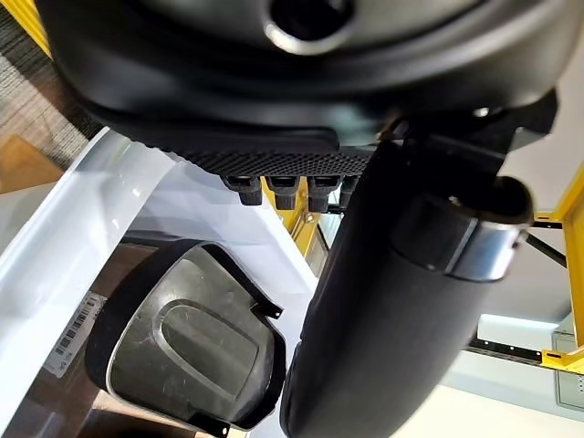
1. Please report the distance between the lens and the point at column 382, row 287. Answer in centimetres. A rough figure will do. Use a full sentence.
The point at column 382, row 287 lies at roughly 7 centimetres from the camera.
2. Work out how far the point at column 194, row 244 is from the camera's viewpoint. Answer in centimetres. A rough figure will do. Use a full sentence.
From where the picture was taken, the point at column 194, row 244 is about 25 centimetres away.
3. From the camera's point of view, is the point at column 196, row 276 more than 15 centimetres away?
Yes.
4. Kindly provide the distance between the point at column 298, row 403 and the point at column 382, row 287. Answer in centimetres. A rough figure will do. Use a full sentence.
The straight-line distance between the point at column 298, row 403 and the point at column 382, row 287 is 6 centimetres.
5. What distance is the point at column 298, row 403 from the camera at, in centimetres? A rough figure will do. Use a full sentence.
The estimated depth of the point at column 298, row 403 from the camera is 9 centimetres.
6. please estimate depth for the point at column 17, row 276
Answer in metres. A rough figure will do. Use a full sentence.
From the viewpoint of this photo, the point at column 17, row 276 is 0.13 metres away.
